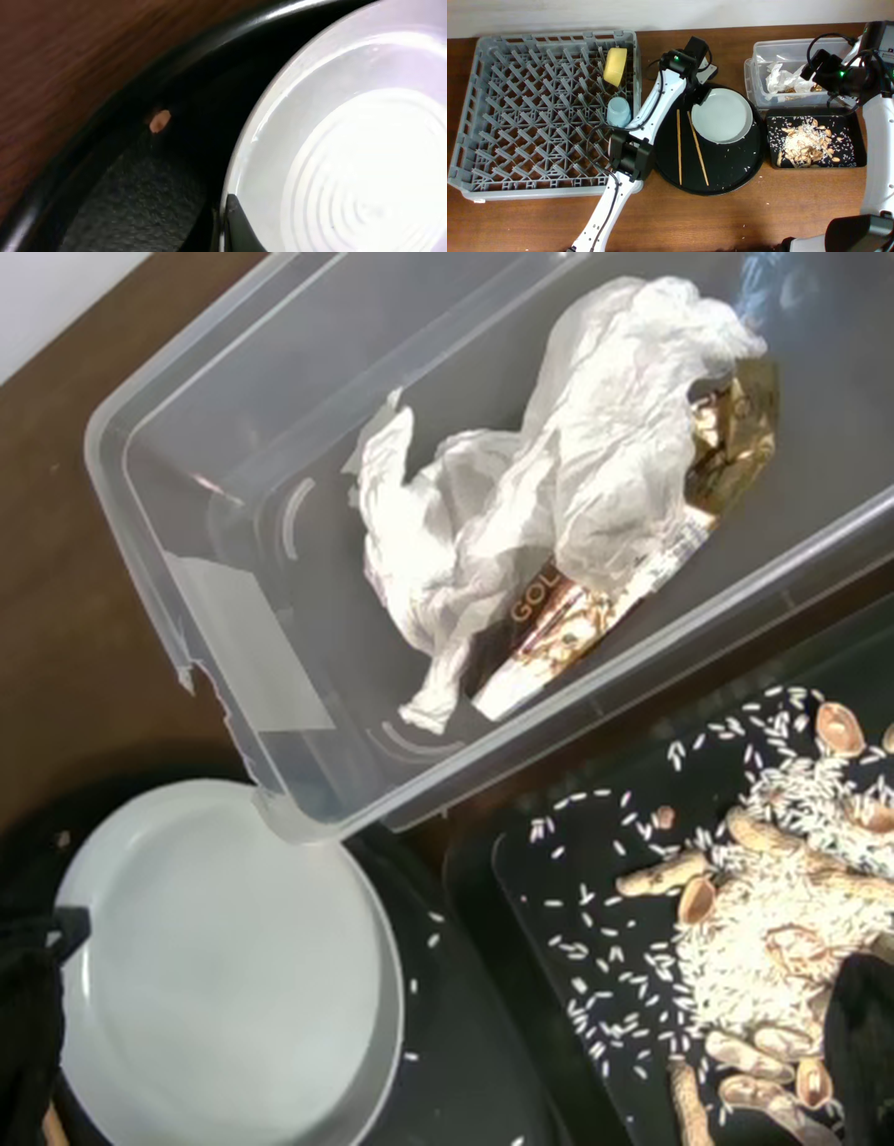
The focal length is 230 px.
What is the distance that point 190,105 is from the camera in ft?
0.313

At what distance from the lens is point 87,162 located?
0.291 feet

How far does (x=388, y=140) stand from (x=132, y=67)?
13.1 centimetres

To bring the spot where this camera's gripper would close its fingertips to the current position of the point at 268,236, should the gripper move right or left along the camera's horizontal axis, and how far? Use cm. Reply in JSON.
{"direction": "right", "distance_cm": 2.3}

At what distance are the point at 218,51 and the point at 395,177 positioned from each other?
11.8 cm

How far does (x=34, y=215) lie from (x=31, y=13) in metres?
0.076

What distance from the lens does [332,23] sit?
0.313 ft

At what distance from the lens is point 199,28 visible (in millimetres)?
96

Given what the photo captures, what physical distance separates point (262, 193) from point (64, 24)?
10.7 centimetres

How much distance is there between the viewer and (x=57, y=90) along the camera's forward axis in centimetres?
8.8

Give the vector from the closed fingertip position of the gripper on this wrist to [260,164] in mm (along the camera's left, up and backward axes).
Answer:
(-18, 17, -8)

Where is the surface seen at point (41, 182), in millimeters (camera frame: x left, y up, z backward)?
(70, -21, -86)

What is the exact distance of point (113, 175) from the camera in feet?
0.309

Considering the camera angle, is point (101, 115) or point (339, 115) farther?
point (339, 115)

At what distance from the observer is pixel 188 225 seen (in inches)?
4.08

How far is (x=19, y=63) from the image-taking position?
8.4cm

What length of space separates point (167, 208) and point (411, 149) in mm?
132

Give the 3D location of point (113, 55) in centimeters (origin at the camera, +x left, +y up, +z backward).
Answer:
(4.4, 2.9, -9.1)

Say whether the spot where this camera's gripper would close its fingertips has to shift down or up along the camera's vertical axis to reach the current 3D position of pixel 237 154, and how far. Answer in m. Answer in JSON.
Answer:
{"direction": "up", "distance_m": 0.022}

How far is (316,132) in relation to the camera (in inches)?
4.26

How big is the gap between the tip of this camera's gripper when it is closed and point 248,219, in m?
0.018

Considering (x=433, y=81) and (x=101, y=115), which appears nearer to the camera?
(x=101, y=115)

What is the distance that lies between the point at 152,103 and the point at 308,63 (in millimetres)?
68

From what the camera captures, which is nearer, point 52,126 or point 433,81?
point 52,126

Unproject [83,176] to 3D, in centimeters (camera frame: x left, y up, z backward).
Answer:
(5.6, -2.0, -9.0)
